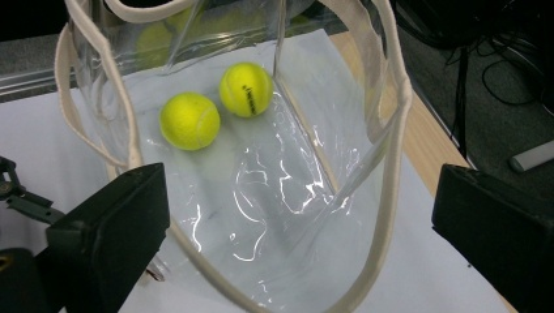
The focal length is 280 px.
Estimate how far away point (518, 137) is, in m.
1.24
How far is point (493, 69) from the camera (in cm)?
140.2
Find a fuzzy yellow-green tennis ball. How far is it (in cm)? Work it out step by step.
Position in the image: (190, 115)
Endpoints: (160, 121), (220, 121)
Size in pixels = 220 - 160 = 60 px
Real size: about 6.5 cm
Depth = focal length * real size / size in pixels = 280 * 6.5 / 60 = 30.3 cm
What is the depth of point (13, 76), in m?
1.13
